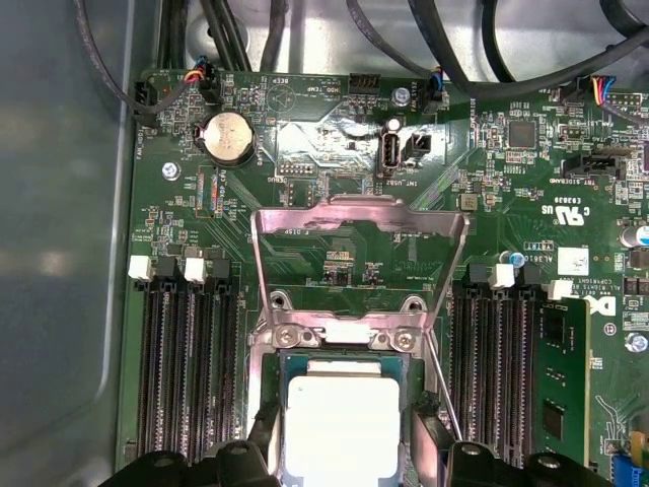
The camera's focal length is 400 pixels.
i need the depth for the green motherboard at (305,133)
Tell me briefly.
Looks like 17.0 cm.
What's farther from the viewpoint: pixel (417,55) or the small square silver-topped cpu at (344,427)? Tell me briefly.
It's pixel (417,55).
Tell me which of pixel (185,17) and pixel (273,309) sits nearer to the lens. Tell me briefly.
I'd say pixel (273,309).
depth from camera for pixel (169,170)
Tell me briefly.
Pixel (169,170) sits about 16.8 cm away.
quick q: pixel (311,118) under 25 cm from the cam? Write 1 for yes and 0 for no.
1
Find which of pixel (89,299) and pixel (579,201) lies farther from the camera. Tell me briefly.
Pixel (579,201) is further.
